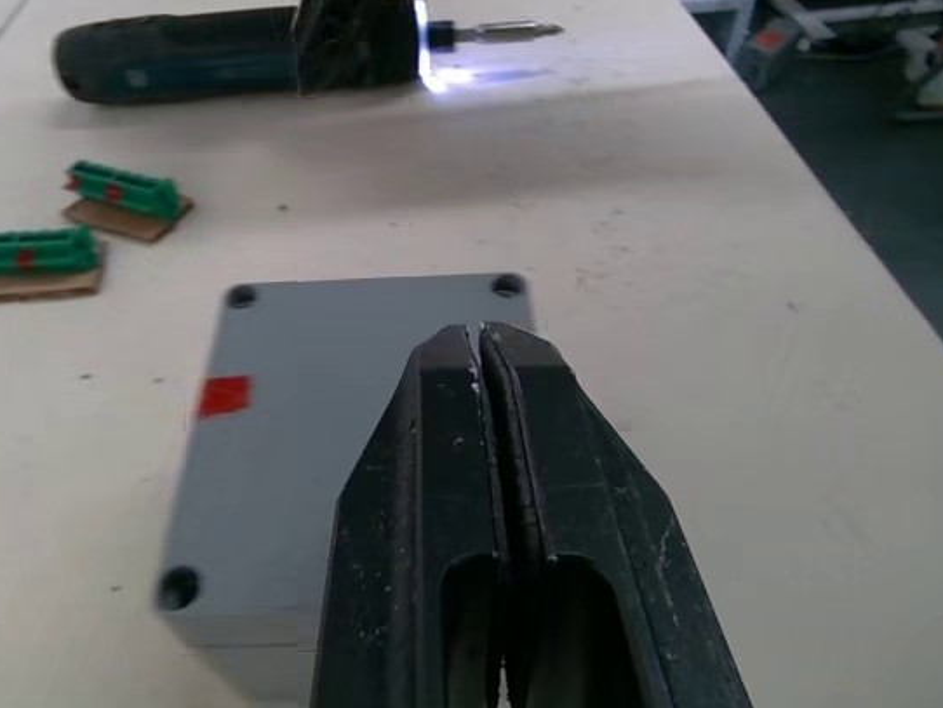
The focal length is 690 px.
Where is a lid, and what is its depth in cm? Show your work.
Pixel: (303, 397)
Opposite edges: (183, 639), (398, 277)
Apparent size = sqrt((398 - 183)^2 + (639 - 277)^2) = 421 px
True size: about 8.6 cm
Distance from the camera = focal length * true size / apparent size = 690 * 8.6 / 421 = 14.1 cm
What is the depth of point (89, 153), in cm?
30.6
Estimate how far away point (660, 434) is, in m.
0.19
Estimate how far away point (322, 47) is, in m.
0.29
